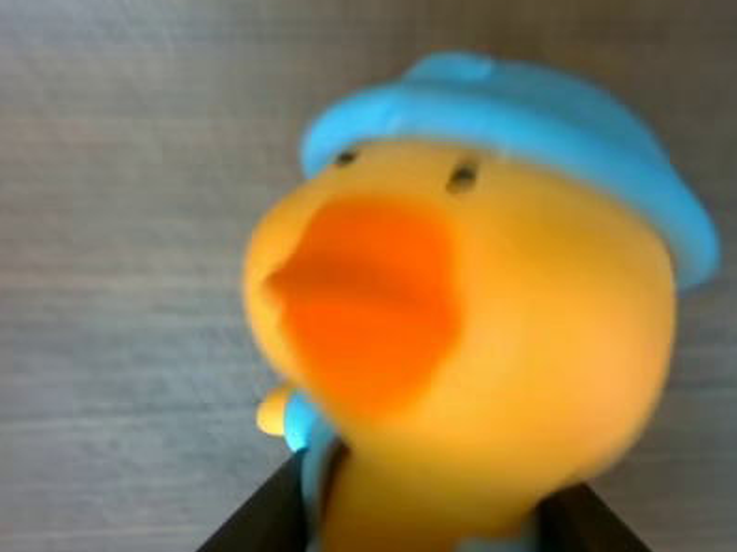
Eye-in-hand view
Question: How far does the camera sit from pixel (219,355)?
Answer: 127 millimeters

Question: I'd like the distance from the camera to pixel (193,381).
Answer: 131 millimeters

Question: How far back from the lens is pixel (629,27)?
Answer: 94 millimeters

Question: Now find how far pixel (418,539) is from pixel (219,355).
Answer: 64 millimeters

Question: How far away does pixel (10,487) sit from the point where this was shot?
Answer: 147 millimeters

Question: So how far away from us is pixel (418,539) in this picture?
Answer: 78 millimeters

